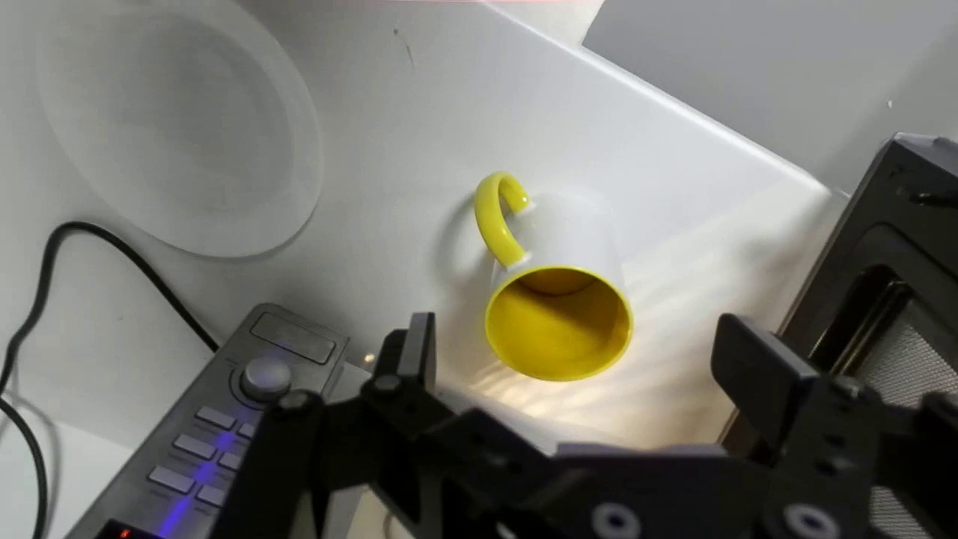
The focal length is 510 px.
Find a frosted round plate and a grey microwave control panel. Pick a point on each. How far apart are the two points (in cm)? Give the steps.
Frosted round plate: pixel (182, 126), depth ≈ 34.8 cm
Grey microwave control panel: pixel (224, 418), depth ≈ 31.7 cm
Difference in the image plane ≈ 19.4 cm
Depth difference = 34.8 - 31.7 = 3.1 cm
Straight-line distance = √(difference in the image plane² + depth difference²) = √(19.4² + 3.1²) = 19.6 cm
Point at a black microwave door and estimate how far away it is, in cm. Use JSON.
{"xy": [887, 261], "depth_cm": 27.4}
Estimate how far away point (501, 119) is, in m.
0.322
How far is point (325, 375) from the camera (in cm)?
37.7
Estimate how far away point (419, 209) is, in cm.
36.4
